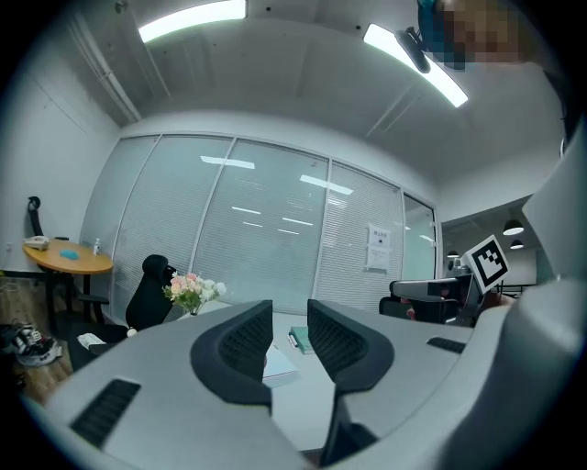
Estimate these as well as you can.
Prompt: How far does the camera sit from pixel column 405, row 250 (feet)?
Response: ~5.2ft

Prompt: Say the depth of pixel column 295, row 265. Give it in feet.
Response: ~4.2ft

Prompt: Along the viewing direction, how far away is pixel column 342, row 271 (feet)?
Response: ~4.5ft

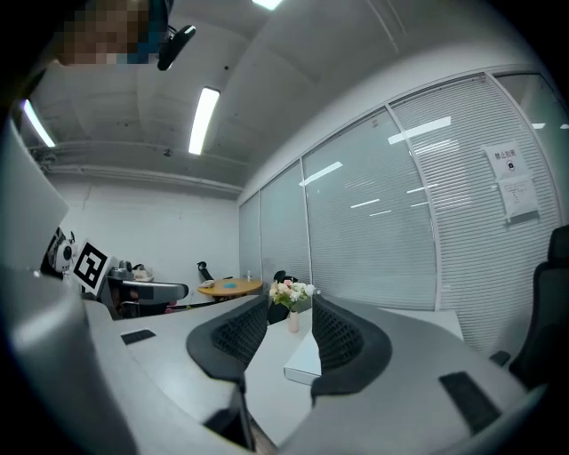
Prompt: How far does the camera sit from pixel column 236, row 128 (feet)?
Response: ~7.9ft

Prompt: Say the depth of pixel column 215, row 256. Give it in feet.
Response: ~10.0ft

Prompt: Along the viewing direction, how far away is pixel column 232, row 128 (feet)?
Response: ~7.8ft

